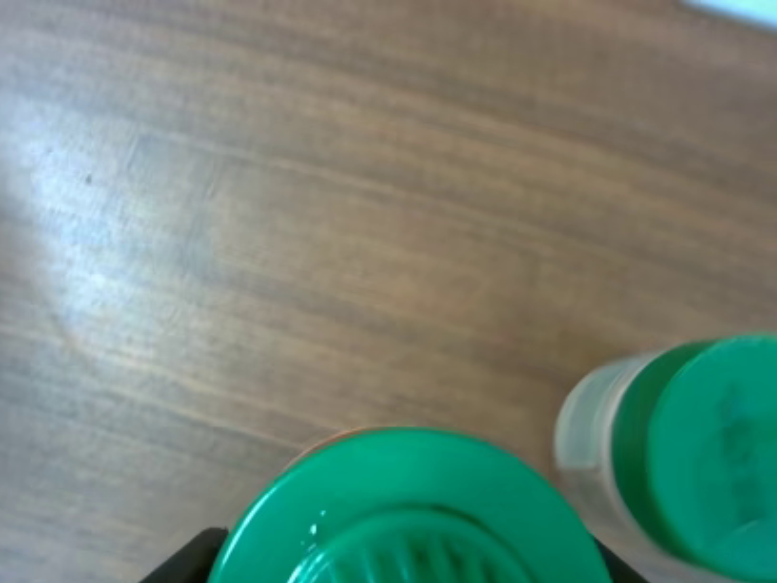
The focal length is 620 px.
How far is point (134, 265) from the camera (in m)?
0.246
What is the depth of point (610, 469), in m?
0.179
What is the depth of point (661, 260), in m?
0.256
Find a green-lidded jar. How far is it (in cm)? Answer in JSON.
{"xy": [720, 431], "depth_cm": 16.1}
